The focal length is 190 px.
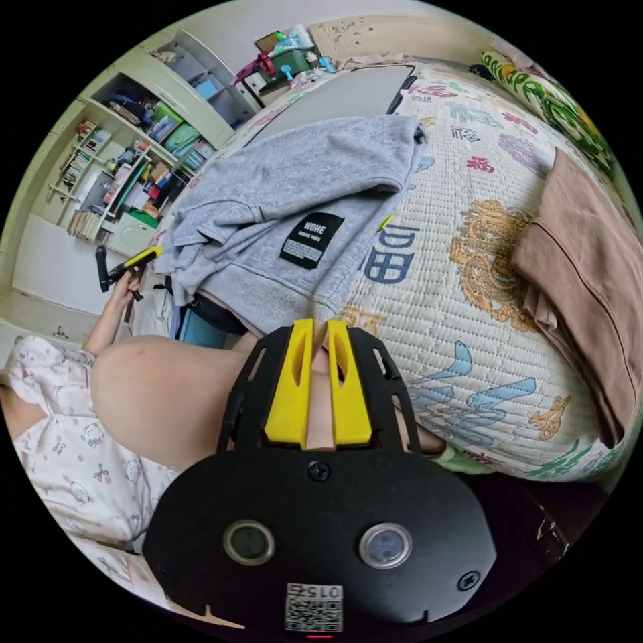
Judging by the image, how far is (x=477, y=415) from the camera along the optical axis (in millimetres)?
172

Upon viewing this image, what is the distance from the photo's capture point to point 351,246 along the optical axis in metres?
0.223

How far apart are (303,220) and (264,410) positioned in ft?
0.872

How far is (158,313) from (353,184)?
1.034m

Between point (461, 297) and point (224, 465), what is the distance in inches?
9.76

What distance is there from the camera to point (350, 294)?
0.763 feet

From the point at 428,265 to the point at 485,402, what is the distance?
17.9 centimetres

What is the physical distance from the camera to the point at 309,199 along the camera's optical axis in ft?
0.793

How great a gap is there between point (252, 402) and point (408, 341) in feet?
0.619

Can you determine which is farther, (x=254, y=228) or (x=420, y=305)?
(x=254, y=228)

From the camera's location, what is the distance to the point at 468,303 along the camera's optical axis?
0.593 ft

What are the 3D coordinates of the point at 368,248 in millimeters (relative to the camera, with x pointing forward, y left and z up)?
(224, -57, 99)

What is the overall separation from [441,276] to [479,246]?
7.7 centimetres

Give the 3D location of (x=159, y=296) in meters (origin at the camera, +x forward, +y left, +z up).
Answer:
(0.758, 0.837, 0.161)

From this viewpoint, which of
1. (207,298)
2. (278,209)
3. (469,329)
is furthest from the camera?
(207,298)

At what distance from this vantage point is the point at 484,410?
0.166 meters

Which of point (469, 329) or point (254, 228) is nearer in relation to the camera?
point (469, 329)

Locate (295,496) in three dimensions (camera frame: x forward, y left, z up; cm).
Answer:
(3.9, 0.7, -4.5)

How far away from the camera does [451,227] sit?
0.203 meters

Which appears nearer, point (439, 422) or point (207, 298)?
point (439, 422)

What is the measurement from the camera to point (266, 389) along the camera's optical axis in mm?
75

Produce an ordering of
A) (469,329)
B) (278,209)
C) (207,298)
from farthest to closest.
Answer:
(207,298), (278,209), (469,329)

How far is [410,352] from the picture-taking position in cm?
20.8
